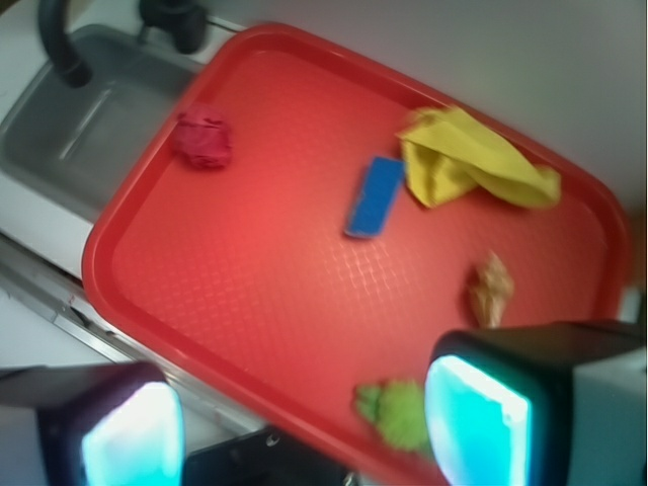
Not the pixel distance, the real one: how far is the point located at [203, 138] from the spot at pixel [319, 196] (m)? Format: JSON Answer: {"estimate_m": 0.113}
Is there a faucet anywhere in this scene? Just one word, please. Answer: Yes
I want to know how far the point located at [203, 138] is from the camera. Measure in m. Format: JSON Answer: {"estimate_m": 0.287}
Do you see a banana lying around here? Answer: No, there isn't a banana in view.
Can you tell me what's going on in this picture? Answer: A red tray holding a few small colorful items, including a yellow cloth and a blue block, sits by a small gray sink, with the gripper's glowing fingers at the bottom of the view.
